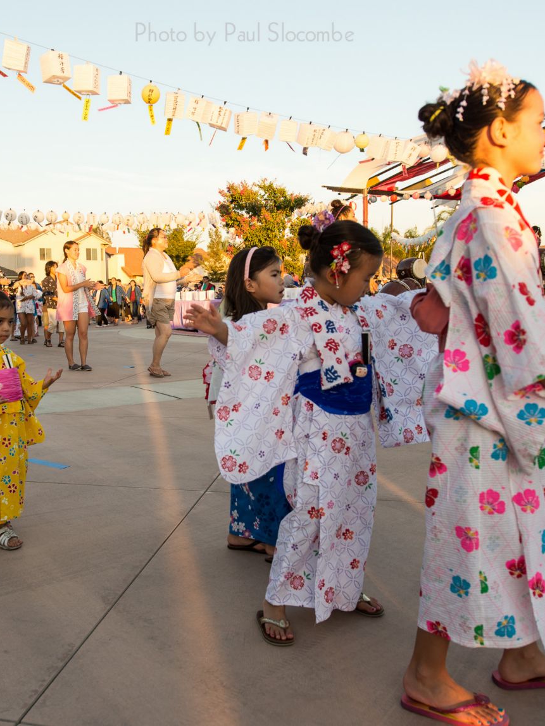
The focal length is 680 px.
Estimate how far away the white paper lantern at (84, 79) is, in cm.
739.8
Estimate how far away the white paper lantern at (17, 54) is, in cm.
680.9
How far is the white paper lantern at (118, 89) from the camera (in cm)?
785.9
